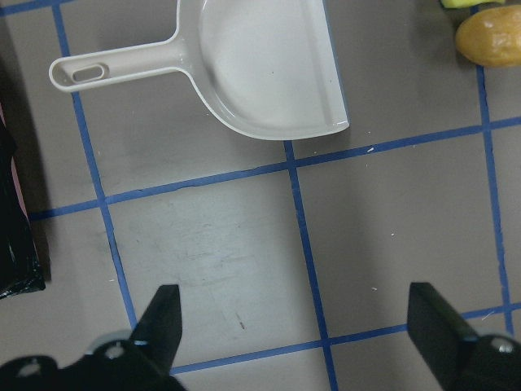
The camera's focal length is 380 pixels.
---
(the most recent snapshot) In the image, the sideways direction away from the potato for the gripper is left.
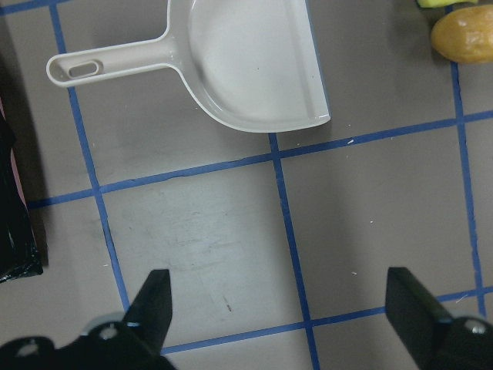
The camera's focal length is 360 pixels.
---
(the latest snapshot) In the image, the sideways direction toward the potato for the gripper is right.
